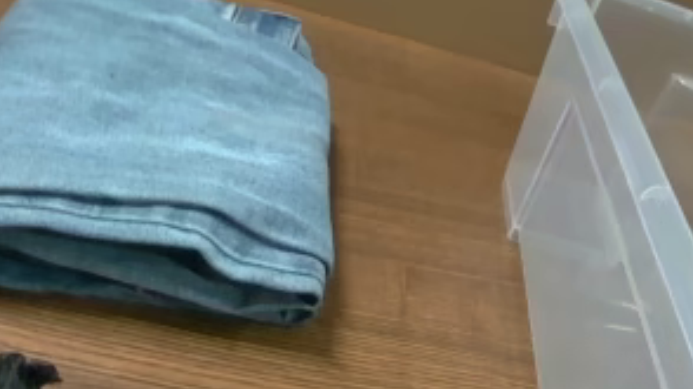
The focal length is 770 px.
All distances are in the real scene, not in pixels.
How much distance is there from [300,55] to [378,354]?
0.19 meters

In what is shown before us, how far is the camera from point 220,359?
0.32m

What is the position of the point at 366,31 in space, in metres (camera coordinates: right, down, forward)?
(0.017, -0.130, 0.601)

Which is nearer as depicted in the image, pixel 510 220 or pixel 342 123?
pixel 510 220

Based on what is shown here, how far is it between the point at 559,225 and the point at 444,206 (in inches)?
4.05

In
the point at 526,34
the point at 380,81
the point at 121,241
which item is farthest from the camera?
the point at 526,34

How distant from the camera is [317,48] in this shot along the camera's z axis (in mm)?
554

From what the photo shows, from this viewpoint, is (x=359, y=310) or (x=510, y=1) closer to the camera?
(x=359, y=310)

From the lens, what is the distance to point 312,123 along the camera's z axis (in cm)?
40.2

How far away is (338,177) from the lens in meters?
0.43

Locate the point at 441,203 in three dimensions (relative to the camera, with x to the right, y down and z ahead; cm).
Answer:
(5.6, 0.5, 44.3)

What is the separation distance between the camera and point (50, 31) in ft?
1.27

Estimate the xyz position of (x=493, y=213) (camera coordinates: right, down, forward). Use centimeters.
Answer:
(8.8, 1.1, 44.9)

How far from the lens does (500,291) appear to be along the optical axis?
396 millimetres

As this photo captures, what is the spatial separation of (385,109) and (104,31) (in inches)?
7.44

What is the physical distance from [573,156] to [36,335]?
0.754 feet

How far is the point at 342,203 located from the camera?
418mm

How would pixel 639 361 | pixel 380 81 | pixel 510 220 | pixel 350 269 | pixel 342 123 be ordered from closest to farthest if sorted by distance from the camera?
pixel 639 361
pixel 350 269
pixel 510 220
pixel 342 123
pixel 380 81

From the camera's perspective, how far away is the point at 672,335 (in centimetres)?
20.0

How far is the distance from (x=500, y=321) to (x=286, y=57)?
0.616ft

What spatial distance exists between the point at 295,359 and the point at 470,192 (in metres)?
0.18

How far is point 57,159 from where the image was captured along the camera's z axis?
315 mm

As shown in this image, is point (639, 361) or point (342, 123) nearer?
point (639, 361)
